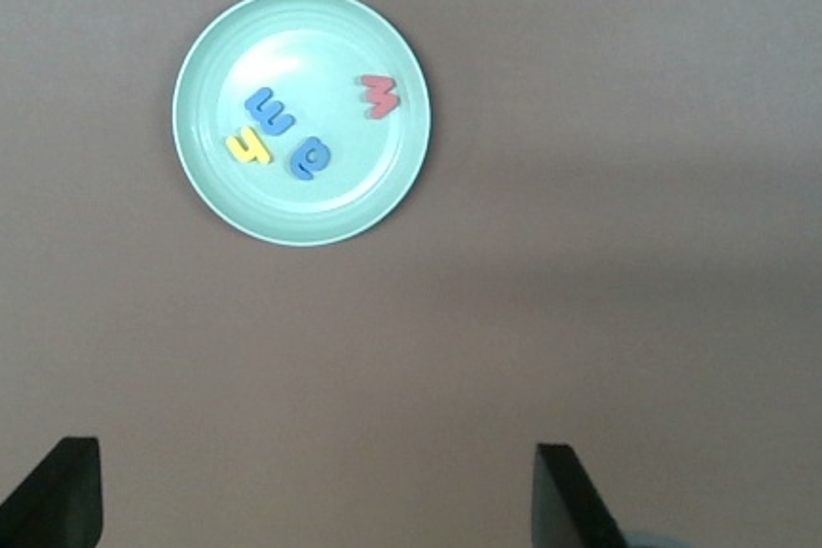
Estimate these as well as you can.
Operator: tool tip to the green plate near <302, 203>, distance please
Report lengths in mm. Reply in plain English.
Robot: The green plate near <302, 203> is located 436 millimeters from the end effector's fingertips.
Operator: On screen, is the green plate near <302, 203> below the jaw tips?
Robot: No.
